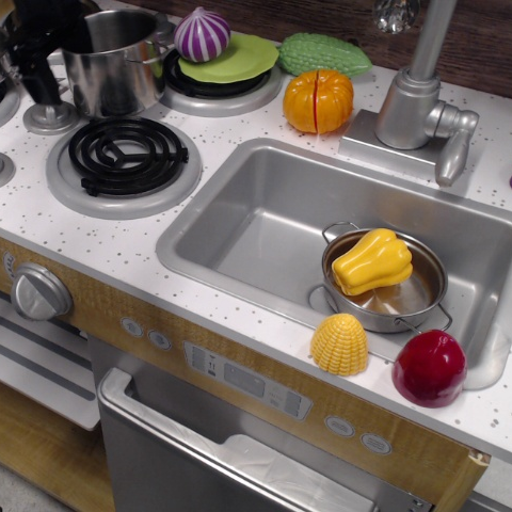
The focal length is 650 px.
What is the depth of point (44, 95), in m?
0.560
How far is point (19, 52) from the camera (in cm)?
52.5
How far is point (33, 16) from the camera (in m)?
0.528
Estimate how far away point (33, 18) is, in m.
0.529
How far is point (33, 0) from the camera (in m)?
0.517
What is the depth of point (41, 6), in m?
0.518
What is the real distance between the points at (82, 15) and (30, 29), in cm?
6.3
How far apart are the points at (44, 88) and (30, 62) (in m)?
0.024
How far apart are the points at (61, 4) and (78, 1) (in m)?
0.023
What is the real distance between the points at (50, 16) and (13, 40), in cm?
3.5
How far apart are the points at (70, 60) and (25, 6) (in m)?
0.080
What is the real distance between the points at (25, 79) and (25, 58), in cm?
2.7
